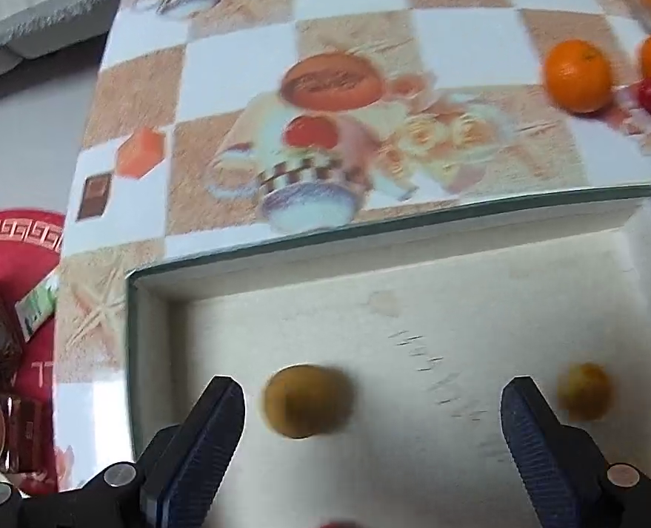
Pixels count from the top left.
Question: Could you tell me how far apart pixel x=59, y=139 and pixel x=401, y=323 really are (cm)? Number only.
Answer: 110.1

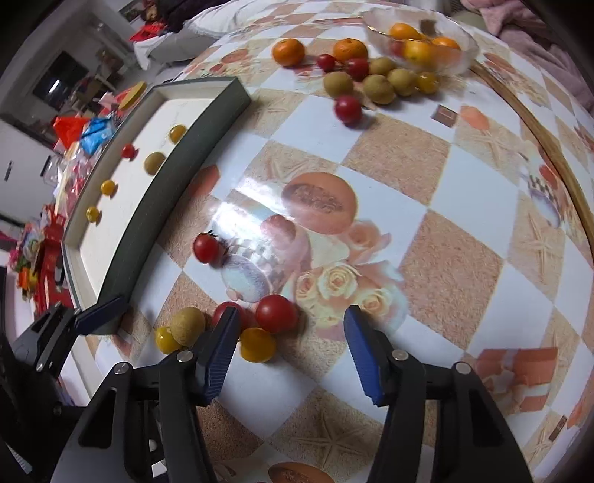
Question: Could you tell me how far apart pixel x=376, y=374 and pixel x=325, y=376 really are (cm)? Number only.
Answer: 6.3

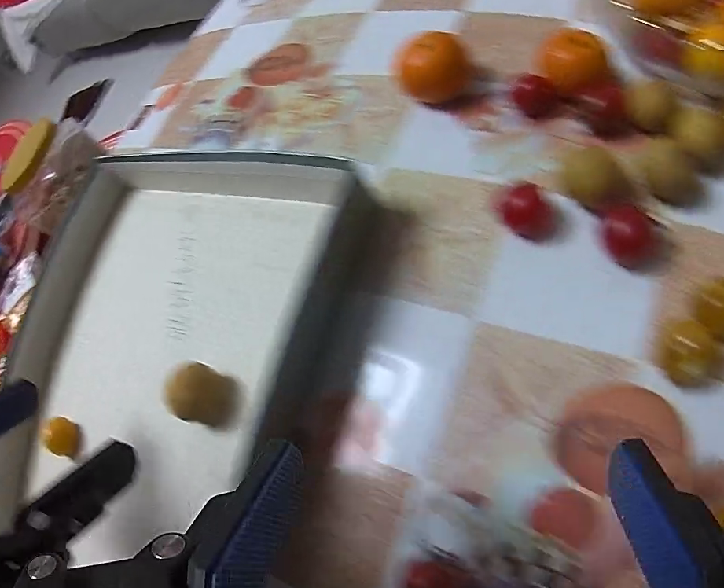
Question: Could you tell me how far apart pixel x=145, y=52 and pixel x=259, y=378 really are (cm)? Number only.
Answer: 201.1

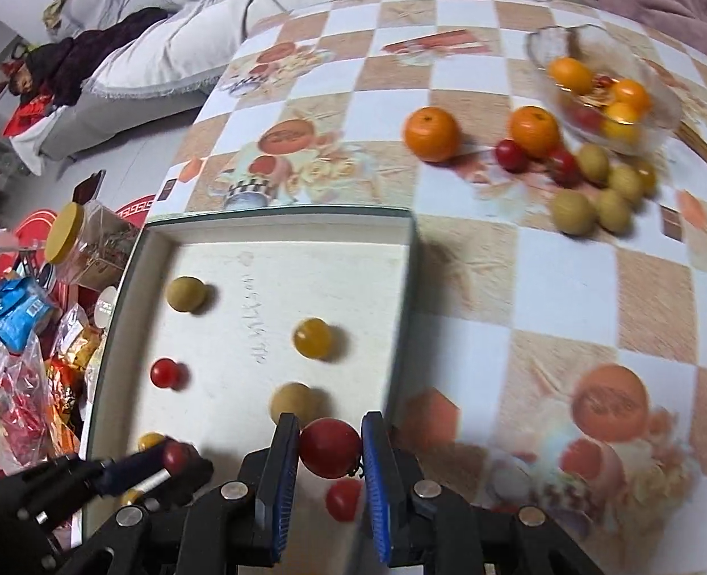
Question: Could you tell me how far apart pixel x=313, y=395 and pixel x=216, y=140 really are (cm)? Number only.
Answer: 27.0

